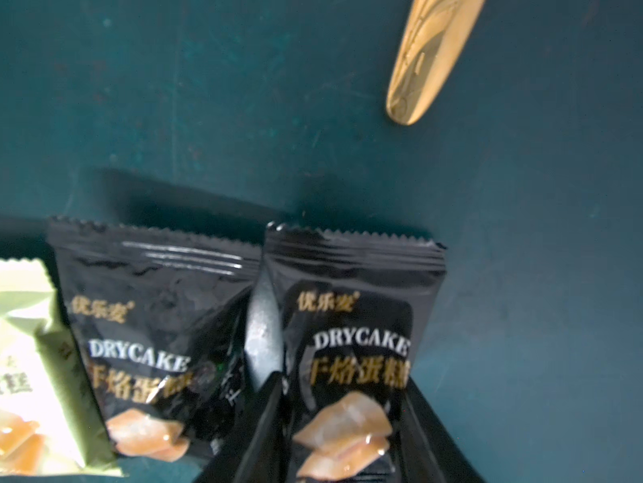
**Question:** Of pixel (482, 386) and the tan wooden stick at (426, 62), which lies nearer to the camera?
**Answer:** the tan wooden stick at (426, 62)

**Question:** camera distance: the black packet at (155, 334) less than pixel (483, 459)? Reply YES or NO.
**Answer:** YES

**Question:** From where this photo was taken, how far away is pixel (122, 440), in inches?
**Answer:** 3.1 inches

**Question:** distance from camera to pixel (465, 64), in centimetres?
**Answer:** 7.6 centimetres

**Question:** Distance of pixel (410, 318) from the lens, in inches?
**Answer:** 3.1 inches

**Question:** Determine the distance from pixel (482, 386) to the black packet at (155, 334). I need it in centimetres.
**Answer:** 12.4 centimetres

